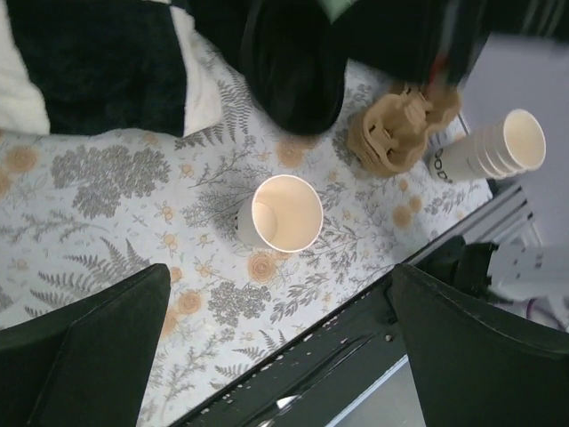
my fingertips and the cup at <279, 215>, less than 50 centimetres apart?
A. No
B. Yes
B. Yes
